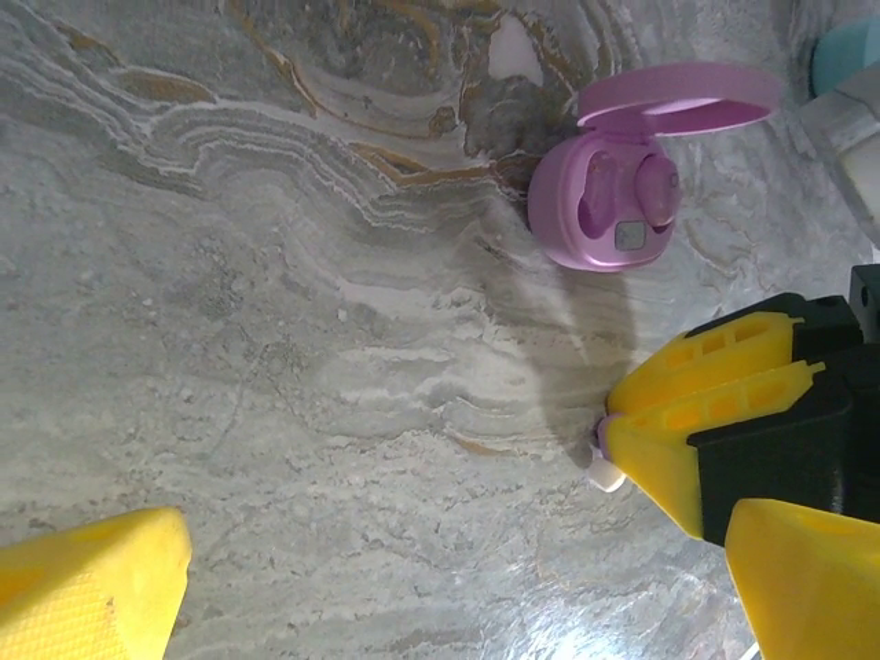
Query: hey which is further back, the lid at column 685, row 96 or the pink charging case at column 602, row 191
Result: The pink charging case.
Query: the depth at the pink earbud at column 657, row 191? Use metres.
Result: 0.162 metres.
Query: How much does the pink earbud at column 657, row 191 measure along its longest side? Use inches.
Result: 0.9 inches.
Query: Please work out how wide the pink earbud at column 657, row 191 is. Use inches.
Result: 0.5 inches.
